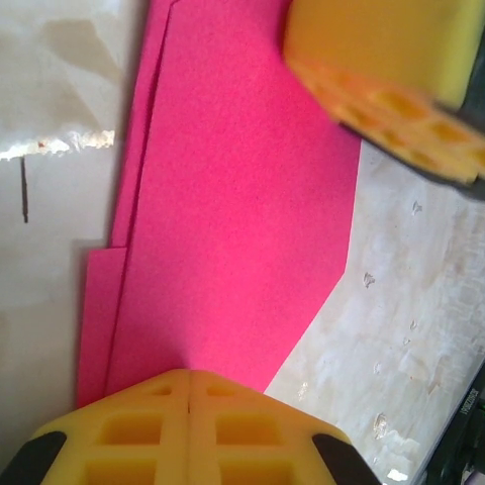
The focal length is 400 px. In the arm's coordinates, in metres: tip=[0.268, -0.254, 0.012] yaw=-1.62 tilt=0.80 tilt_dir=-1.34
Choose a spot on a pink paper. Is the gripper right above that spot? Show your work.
Pink paper: at (239, 237)
Going straight down, the gripper lands at: (181, 386)
Offset right in the image ~ 0.018 m
Offset up in the image ~ 0.034 m
Image right, in the arm's axes = (cos(yaw), sin(yaw)) = (cos(-1.62), sin(-1.62)) = (-0.049, -0.999)
Image up, in the arm's axes = (-sin(yaw), cos(yaw)) = (0.999, -0.049)
Move = offset right * image right + offset up * image up = 0.018 * (-0.049, -0.999) + 0.034 * (0.999, -0.049) = (0.033, -0.020) m
New position = tip + move = (0.268, -0.254) + (0.033, -0.020) = (0.301, -0.274) m
Length of the move = sqrt(0.033**2 + (-0.020)**2) = 0.039 m
Lined up (within 0.02 m)? 0.039 >= 0.02, so no
